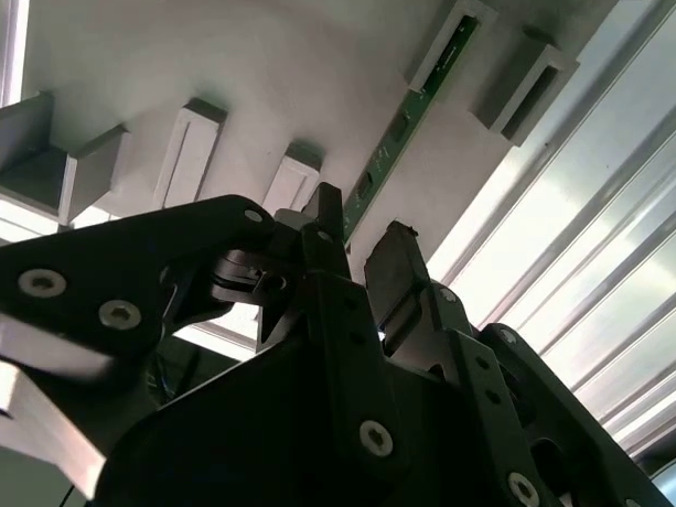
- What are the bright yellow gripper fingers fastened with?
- The gripper fingers are black, not yellow, and they have metal screws in them.
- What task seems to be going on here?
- The robot seems to be picking up or placing a thin circuit board that looks like a memory stick at a slotted holder.
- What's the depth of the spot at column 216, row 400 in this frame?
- approximately 6.7 centimeters
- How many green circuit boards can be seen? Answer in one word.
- One
